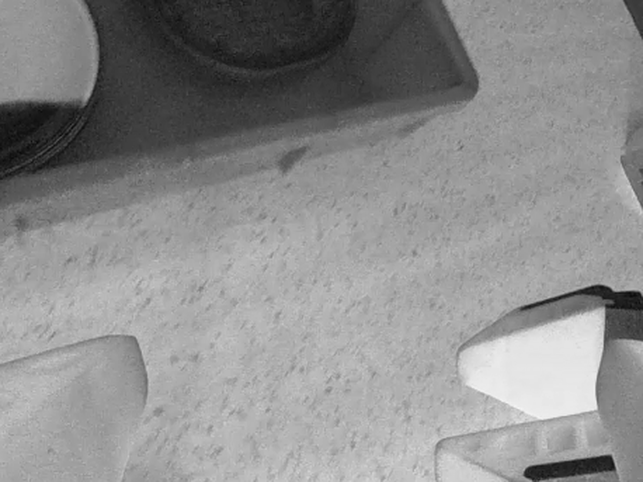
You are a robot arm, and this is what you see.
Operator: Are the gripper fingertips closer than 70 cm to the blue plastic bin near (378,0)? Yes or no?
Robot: Yes.
